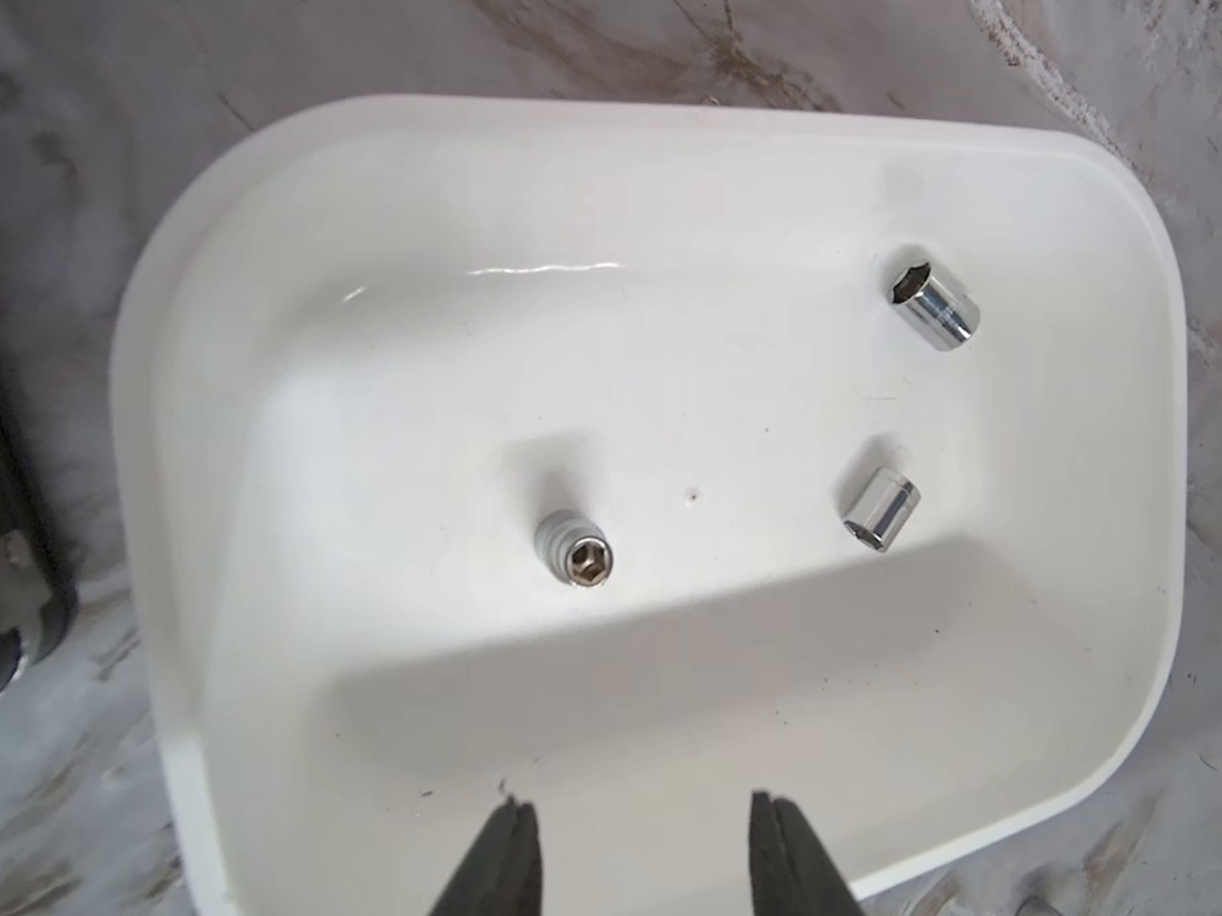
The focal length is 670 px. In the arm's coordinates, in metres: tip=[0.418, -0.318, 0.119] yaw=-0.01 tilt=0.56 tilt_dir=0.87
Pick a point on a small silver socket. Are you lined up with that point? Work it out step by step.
Small silver socket: pixel (876, 515)
Spot straight below the gripper: (516, 630)
Offset right in the image ≈ 0.111 m
Offset up in the image ≈ 0.026 m
Image right, in the arm's axes = (cos(yaw), sin(yaw)) = (cos(-0.01), sin(-0.01)) = (1.000, -0.010)
Image up, in the arm's axes = (-sin(yaw), cos(yaw)) = (0.010, 1.000)
Move = offset right * image right + offset up * image up = 0.111 * (1.000, -0.010) + 0.026 * (0.010, 1.000) = (0.111, 0.025) m
Goal = tip + move = (0.418, -0.318) + (0.111, 0.025) = (0.529, -0.293) m
Distance to move = sqrt(0.111^2 + 0.025^2) = 0.114 m
Lined up (within 0.02 m)? 0.114 >= 0.02, so no
